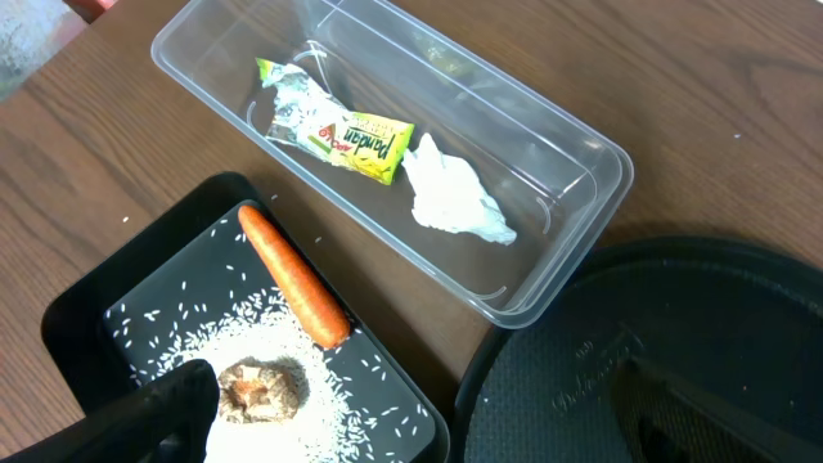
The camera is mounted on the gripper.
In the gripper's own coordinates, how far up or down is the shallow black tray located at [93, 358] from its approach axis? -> Down 0.160 metres
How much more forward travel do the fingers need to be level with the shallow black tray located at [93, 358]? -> 0.176 metres
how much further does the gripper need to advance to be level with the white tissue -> 0.220 metres
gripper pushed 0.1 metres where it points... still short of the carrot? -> Yes
